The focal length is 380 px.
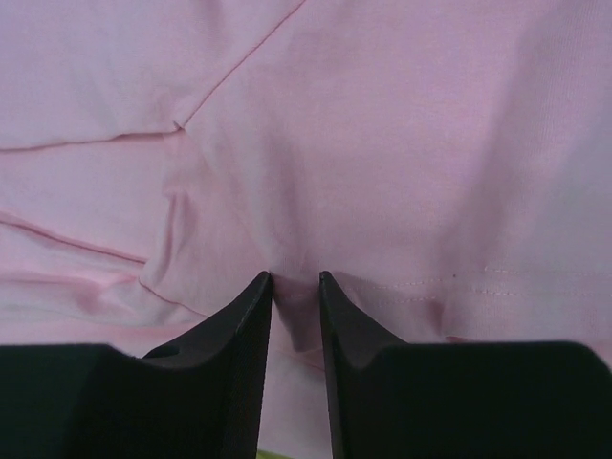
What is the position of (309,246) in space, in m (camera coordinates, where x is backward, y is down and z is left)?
(-0.149, 0.006, 0.000)

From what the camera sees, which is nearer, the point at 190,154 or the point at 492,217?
the point at 492,217

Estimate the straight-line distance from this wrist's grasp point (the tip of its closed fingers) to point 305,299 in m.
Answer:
0.010

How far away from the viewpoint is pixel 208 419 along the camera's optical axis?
0.063m

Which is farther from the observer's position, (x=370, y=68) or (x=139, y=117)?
(x=139, y=117)

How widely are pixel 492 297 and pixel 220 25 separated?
14.6cm

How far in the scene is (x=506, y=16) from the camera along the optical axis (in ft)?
0.408

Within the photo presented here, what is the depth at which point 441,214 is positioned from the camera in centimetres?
13.7

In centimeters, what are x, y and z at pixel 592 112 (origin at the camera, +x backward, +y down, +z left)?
(-11.8, -3.8, -9.0)

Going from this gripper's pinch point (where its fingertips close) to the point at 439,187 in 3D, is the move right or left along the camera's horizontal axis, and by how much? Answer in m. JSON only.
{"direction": "right", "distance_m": 0.054}

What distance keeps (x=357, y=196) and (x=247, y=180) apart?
44mm

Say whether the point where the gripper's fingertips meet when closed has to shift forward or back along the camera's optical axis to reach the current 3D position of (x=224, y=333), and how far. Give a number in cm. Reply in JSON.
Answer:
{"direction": "back", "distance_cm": 6.1}

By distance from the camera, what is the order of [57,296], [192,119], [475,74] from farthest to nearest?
[57,296] → [192,119] → [475,74]

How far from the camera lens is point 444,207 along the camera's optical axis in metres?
0.137

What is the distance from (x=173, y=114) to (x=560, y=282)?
0.527 ft

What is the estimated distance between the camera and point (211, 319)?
0.321 ft

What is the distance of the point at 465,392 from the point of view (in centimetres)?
3.1

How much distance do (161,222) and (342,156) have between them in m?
0.082

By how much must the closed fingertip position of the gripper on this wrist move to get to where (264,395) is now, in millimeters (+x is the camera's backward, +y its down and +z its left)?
(-14, 52, 13)

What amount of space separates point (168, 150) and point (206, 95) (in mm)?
30

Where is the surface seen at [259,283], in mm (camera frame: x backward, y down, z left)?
(-133, 18, 17)

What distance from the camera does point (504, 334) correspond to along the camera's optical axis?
0.132m

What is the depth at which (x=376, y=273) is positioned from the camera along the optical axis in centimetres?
14.5

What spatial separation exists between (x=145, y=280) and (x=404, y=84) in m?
0.131

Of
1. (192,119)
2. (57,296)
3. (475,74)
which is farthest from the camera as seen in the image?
(57,296)

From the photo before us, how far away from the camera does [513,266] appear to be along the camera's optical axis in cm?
12.9

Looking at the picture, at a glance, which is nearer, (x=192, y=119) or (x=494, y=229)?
(x=494, y=229)
